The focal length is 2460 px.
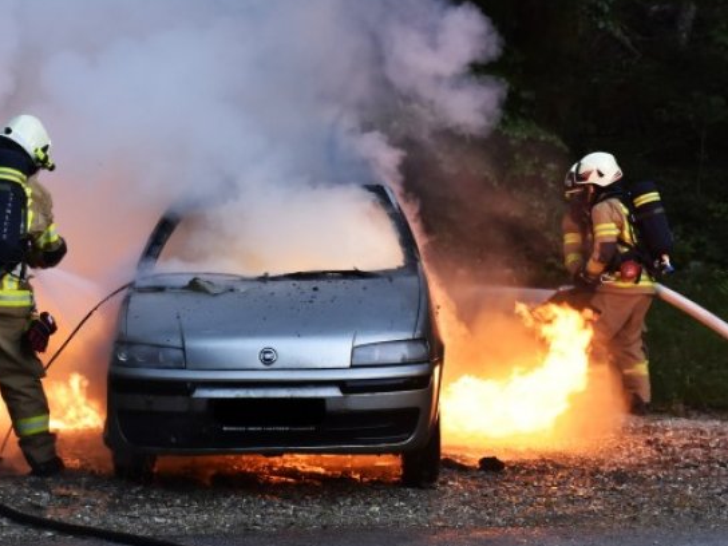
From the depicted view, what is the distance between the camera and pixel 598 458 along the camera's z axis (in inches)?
522

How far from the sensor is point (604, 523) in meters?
10.2

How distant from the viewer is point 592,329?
16719 millimetres

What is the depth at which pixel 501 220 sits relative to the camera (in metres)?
21.7

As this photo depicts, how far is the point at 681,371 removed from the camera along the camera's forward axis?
739 inches

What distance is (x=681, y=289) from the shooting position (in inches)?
866

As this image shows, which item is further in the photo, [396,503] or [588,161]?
[588,161]

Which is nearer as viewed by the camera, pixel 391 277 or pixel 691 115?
pixel 391 277

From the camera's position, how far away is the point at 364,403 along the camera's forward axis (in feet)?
35.4

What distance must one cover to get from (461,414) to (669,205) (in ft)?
34.2

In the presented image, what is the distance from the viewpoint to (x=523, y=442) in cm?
1437

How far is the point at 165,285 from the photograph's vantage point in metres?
12.2

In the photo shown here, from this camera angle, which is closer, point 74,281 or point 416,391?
point 416,391

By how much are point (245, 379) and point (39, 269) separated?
2.86 meters

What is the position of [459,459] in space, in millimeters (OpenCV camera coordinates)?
(507, 990, 13064)

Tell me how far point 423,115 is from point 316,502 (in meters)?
7.78

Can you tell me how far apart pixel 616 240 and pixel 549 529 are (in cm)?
653

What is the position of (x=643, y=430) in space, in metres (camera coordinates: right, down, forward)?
(1.74, 0.98, 15.39)

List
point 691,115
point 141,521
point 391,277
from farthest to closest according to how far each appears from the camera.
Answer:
point 691,115 > point 391,277 > point 141,521

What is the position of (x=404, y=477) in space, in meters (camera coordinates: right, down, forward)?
(0.19, 0.96, 11.59)

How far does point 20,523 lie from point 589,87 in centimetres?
1599

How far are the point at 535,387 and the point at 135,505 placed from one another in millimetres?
5265

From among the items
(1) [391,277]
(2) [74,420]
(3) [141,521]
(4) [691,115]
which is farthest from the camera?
(4) [691,115]
